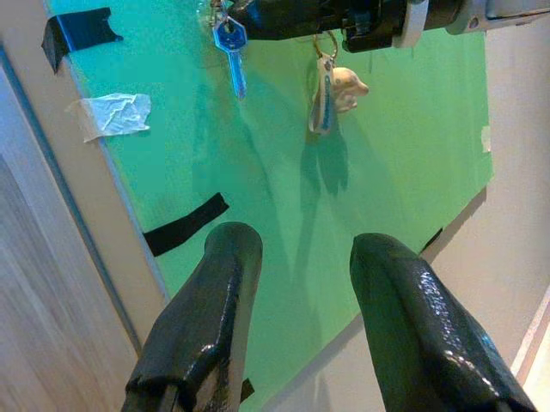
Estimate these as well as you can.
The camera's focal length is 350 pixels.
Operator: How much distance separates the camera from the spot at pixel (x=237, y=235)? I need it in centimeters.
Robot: 8.9cm.
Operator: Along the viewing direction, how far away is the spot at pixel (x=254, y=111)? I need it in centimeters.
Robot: 21.9cm.
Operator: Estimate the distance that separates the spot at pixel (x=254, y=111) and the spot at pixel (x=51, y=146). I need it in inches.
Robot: 7.5in.
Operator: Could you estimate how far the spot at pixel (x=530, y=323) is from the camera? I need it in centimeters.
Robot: 90.4cm.
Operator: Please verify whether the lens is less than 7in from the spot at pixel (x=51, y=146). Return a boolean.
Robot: False
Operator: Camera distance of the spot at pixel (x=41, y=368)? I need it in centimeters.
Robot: 30.5cm.
